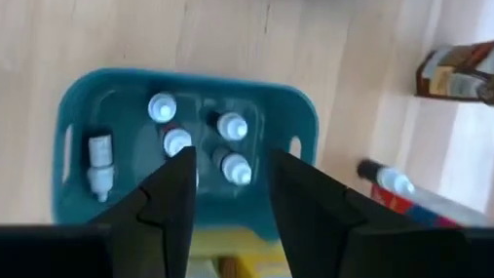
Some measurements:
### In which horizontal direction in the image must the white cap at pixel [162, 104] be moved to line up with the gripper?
right

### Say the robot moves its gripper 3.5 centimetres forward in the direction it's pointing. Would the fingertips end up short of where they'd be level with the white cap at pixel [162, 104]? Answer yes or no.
yes

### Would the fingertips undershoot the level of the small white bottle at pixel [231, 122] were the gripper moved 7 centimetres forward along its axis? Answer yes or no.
yes

